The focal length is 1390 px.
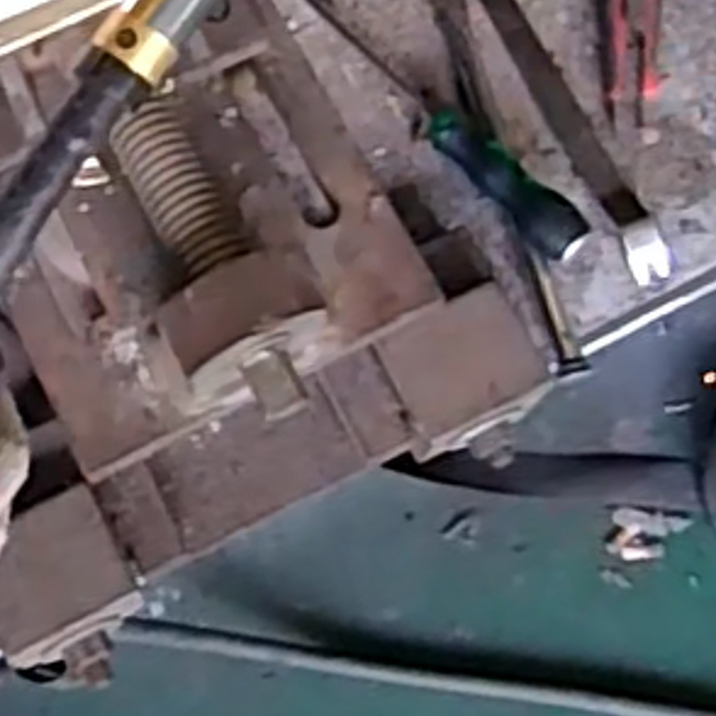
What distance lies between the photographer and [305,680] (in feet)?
4.237

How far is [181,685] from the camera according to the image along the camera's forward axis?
50.47 inches

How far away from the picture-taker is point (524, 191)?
0.836m

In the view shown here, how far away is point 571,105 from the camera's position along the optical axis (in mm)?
883

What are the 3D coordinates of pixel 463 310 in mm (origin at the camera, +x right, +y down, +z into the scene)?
(59, -28, 795)

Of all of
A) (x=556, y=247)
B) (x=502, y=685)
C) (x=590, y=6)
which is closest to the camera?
(x=556, y=247)

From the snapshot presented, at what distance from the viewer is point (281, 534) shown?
1316mm

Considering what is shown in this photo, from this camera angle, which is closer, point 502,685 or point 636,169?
point 636,169

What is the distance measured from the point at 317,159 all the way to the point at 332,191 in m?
0.016

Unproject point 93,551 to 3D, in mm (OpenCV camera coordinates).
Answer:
(-143, 104, 756)

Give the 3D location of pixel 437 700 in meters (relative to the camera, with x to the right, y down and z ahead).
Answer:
(0.067, 0.301, 1.297)

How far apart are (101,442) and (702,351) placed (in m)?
0.953

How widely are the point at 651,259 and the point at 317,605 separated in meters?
0.548

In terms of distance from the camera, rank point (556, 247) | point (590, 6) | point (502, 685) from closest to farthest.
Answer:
1. point (556, 247)
2. point (590, 6)
3. point (502, 685)

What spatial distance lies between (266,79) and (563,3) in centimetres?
35.0

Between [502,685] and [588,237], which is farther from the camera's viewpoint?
[502,685]

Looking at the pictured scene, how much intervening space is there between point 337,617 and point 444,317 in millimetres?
581

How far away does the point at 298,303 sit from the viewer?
52.4cm

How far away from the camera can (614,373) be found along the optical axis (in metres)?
1.406

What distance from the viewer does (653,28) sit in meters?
0.885

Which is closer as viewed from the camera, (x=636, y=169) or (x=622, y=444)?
(x=636, y=169)

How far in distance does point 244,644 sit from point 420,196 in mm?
563

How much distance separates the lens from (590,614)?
1338 millimetres
